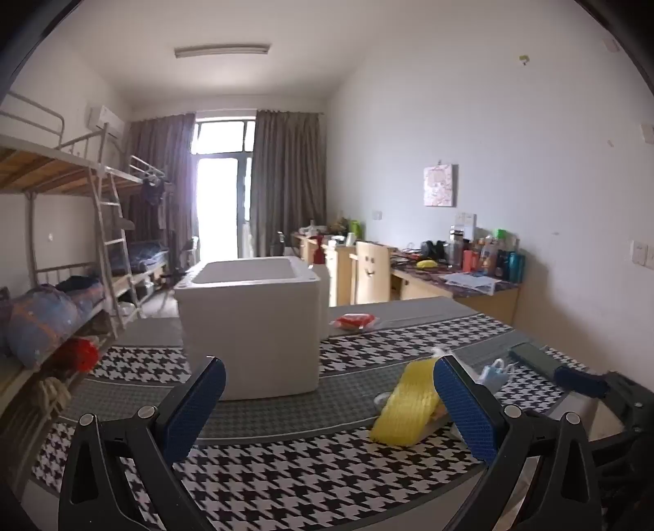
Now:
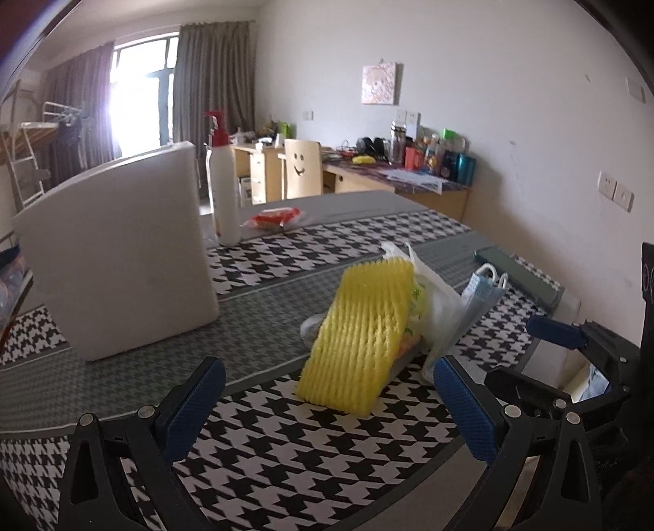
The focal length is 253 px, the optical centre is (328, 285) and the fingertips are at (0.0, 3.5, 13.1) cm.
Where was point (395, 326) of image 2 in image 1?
[433, 396]
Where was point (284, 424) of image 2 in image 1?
[359, 453]
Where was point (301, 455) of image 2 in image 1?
[367, 470]
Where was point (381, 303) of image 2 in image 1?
[427, 383]
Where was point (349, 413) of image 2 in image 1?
[401, 449]
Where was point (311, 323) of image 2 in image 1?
[381, 397]
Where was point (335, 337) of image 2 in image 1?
[397, 403]
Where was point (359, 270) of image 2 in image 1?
[416, 364]
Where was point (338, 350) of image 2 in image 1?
[398, 410]
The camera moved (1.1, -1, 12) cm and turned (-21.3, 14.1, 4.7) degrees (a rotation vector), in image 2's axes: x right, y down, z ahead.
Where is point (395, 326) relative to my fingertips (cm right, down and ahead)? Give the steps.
In image 1: (433, 396)
Lens distortion: too large to triangulate
Depth ≈ 15.8 cm
Right of the camera ≈ 4.3 cm
Down from the camera ≈ 2.7 cm
Offset = (right, down, depth) - fingertips = (4.3, 2.7, 15.8) - (0.0, 3.5, 13.1) = (4.3, -0.8, 2.7) cm
Would the fingertips close on that exact spot? no
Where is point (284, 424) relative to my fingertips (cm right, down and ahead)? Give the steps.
In image 1: (359, 453)
Lens distortion: too large to triangulate
Depth ≈ 14.7 cm
Right of the camera ≈ -3.0 cm
Down from the camera ≈ 9.2 cm
Offset = (right, down, depth) - fingertips = (-3.0, 9.2, 14.7) - (0.0, 3.5, 13.1) = (-3.0, 5.7, 1.6) cm
Would the fingertips close on that exact spot? no
